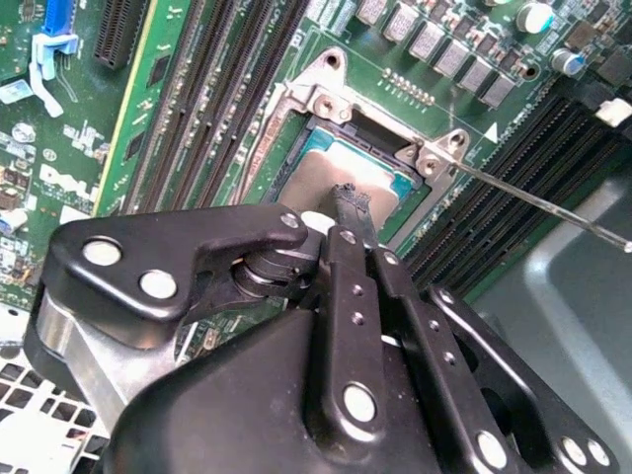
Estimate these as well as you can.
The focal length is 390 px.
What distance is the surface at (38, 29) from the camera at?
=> About 12.1 cm
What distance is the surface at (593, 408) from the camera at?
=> About 12.7 cm
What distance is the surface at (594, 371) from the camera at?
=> About 13.3 cm
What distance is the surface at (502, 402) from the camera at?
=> About 9.8 cm
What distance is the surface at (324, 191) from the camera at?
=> About 15.4 cm
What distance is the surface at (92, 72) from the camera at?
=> About 13.9 cm
